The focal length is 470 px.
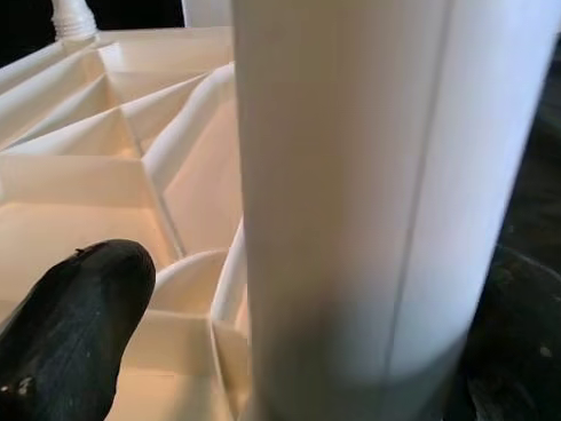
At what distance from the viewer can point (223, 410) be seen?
130 millimetres

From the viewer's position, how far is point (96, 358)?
0.07m

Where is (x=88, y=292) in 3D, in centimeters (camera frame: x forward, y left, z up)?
(7.1, 3.1, -1.3)

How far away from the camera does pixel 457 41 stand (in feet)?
0.16

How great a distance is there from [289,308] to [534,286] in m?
0.04

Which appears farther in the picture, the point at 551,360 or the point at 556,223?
the point at 556,223

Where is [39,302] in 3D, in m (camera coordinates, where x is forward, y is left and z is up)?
(0.067, 0.037, -0.014)

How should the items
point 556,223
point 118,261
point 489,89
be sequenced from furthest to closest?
point 556,223
point 118,261
point 489,89

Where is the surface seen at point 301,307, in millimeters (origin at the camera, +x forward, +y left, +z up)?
(63, -3, -13)

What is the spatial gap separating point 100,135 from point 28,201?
0.223 ft

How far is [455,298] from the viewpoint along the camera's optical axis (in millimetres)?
64

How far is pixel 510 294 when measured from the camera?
71 mm

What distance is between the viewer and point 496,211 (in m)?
0.06

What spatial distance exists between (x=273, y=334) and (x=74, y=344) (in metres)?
0.03

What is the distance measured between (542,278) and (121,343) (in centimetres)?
6.9

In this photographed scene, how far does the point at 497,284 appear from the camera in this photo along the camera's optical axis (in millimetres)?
73

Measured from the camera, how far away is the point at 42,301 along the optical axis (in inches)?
2.64

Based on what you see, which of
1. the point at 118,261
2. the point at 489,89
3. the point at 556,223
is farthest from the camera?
the point at 556,223

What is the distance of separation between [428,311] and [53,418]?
0.171 feet

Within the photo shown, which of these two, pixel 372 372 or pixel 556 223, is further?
pixel 556 223

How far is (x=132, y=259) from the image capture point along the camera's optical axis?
88 mm

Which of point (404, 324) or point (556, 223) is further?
point (556, 223)
